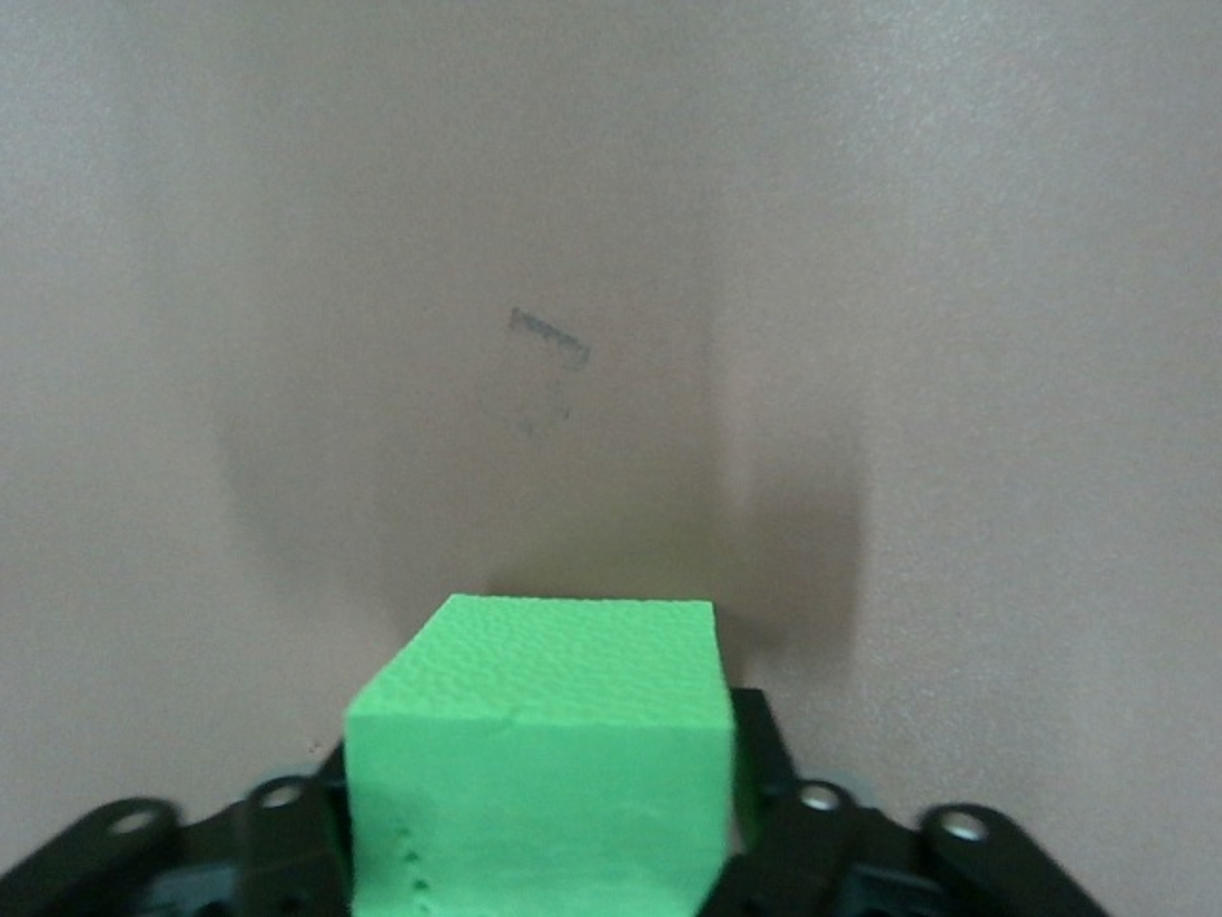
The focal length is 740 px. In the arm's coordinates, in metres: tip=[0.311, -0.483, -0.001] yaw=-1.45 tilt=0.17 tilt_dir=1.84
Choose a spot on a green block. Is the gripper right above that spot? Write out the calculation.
Green block: pixel (543, 755)
Going straight down, the gripper lands at: (570, 746)
Gap right in the picture ≈ 0.009 m (measured in the arm's xy plane; from this camera angle, the point appears left of the landing spot)
Gap up in the picture ≈ 0.026 m
Picture right, in the arm's axes = (cos(yaw), sin(yaw)) = (cos(-1.45), sin(-1.45)) = (0.121, -0.993)
Picture up, in the arm's axes = (-sin(yaw), cos(yaw)) = (0.993, 0.121)
Move = gap right · picture right + gap up · picture up = 0.009 · (0.121, -0.993) + 0.026 · (0.993, 0.121) = (0.027, -0.006) m
Goal = tip + move = (0.311, -0.483) + (0.027, -0.006) = (0.338, -0.489) m
Length of the move = √(0.027² + (-0.006)²) = 0.028 m
Lined up (within 0.02 m)? 0.028 ≥ 0.02, so no
